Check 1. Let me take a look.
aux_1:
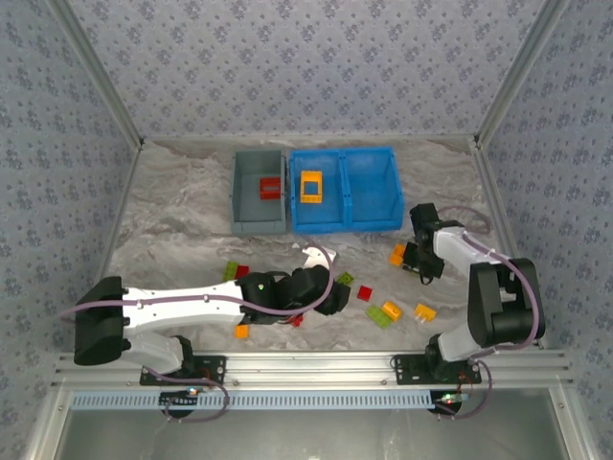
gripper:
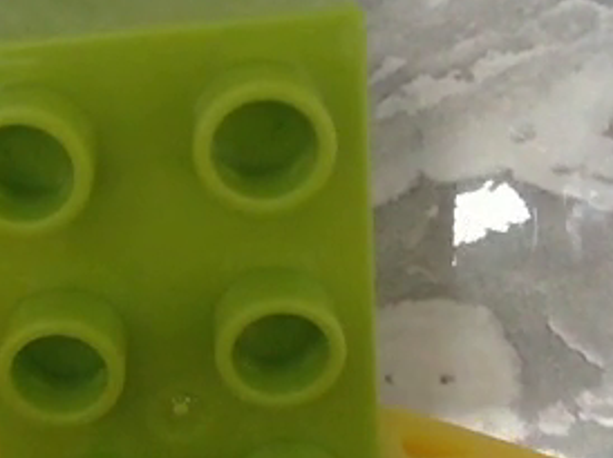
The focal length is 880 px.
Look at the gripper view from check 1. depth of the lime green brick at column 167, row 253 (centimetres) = 7
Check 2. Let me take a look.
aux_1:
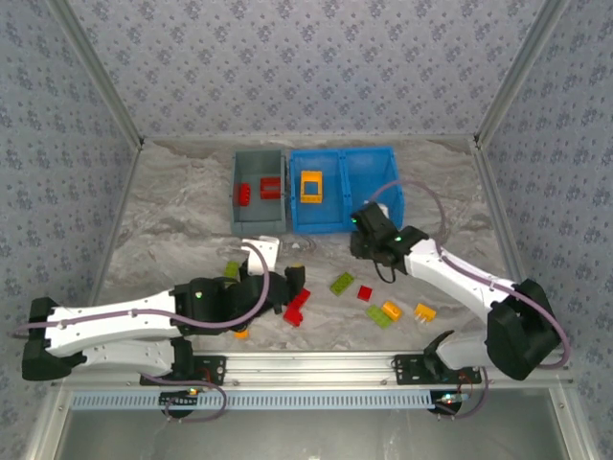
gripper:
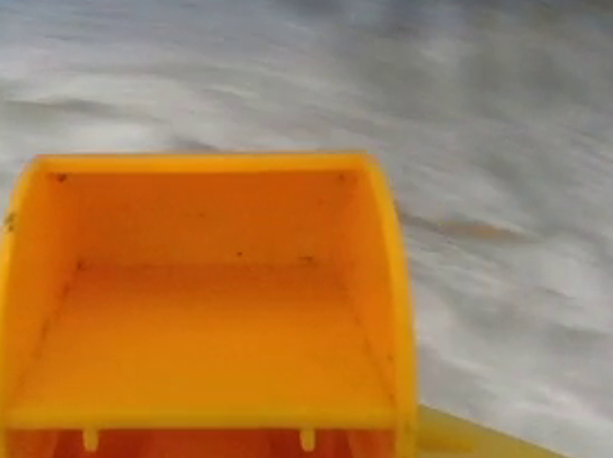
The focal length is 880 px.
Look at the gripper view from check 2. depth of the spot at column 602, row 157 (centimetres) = 20
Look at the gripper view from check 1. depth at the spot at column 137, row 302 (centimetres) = 7
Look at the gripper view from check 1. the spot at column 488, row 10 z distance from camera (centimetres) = 9
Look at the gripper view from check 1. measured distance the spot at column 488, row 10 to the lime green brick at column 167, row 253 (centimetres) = 4
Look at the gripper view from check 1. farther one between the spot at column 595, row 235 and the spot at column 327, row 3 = spot at column 595, row 235
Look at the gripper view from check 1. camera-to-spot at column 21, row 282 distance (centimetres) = 6
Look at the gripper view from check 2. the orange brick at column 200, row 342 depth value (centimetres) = 7
